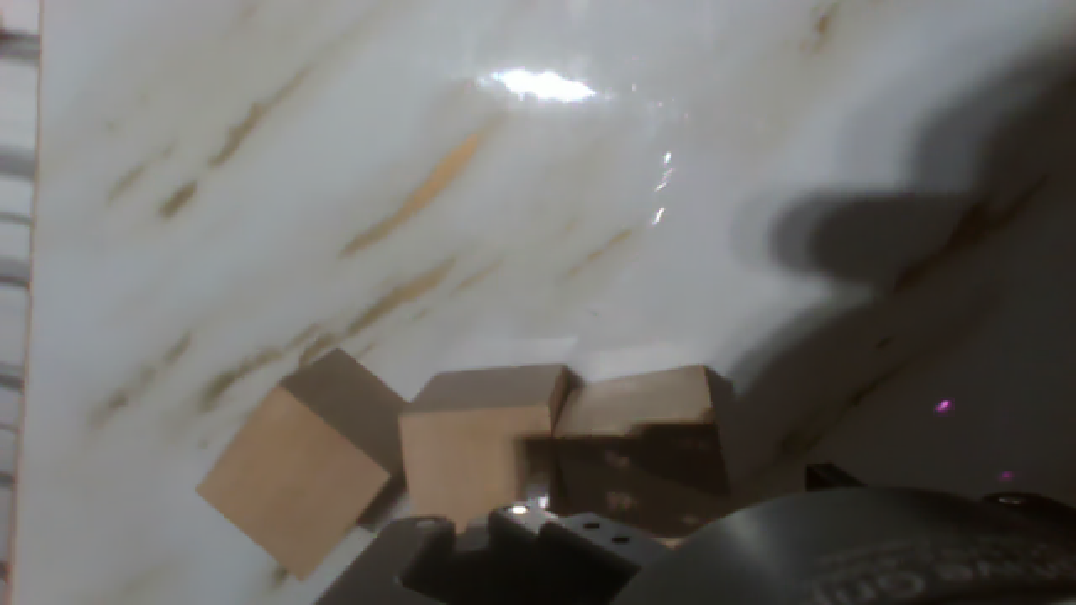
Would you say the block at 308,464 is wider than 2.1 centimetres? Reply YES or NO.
YES

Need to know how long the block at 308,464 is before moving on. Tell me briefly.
I make the block at 308,464 about 6.7 centimetres.

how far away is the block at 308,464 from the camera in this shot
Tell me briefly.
Its depth is about 24.5 centimetres.

